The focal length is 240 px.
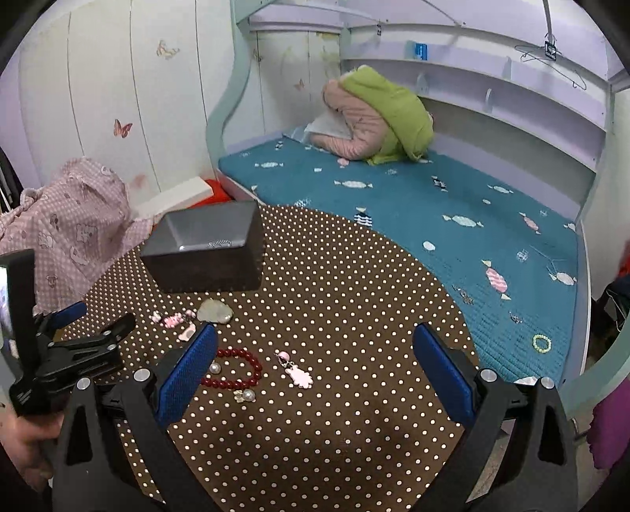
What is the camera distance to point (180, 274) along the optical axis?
25.7 centimetres

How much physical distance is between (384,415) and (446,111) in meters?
1.645

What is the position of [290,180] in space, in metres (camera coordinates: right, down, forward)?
(-0.113, -0.358, 1.109)

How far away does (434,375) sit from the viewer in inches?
3.20

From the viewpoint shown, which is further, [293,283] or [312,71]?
[312,71]

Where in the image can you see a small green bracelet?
(541, 344)

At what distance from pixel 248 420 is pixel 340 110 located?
1.425m

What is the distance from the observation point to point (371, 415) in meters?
0.169

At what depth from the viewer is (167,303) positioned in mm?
267

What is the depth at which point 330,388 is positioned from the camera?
0.191 m

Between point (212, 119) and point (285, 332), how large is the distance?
149.2 cm

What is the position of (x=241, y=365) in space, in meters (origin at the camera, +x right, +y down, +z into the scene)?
(-0.071, 0.106, 0.211)

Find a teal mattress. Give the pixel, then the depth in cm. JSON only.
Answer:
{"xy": [433, 205], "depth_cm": 90.5}

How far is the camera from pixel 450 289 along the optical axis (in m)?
0.593

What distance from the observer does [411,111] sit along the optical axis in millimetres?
1062

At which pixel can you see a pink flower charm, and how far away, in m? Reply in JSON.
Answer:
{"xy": [299, 374], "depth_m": 0.197}

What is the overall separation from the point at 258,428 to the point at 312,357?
0.278 feet

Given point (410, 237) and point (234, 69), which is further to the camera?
point (234, 69)

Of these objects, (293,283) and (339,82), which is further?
(339,82)

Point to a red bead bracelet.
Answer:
[236, 368]

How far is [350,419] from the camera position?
0.168 m
